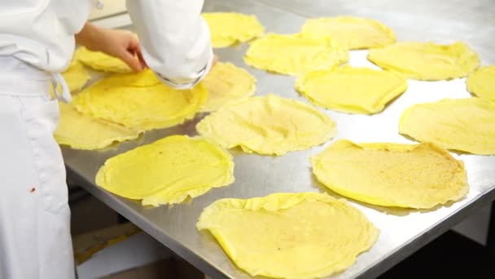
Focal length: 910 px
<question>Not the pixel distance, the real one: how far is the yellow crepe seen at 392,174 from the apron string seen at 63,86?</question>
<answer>1.9 feet.</answer>
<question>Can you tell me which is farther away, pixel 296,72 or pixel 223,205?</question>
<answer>Pixel 296,72.</answer>
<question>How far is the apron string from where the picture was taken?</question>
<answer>5.3 feet.</answer>
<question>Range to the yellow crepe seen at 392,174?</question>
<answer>5.0 feet.</answer>
